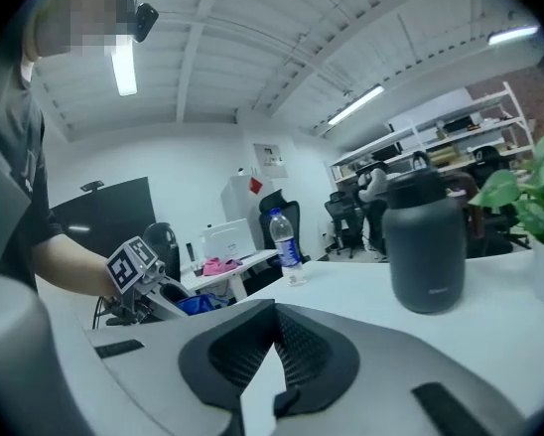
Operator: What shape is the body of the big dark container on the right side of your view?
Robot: Roughly cylindrical
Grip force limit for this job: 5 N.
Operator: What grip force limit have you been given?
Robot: My grip force limit is 5 N.
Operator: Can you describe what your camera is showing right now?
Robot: A gripper's dark jaws reach over a white table holding a dark flask, a plastic bottle and a leafy plant, with a person at the left and desks, chairs and shelves behind.
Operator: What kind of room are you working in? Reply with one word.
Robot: Office
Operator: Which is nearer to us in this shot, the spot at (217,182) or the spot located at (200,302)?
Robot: spot located at (200,302)
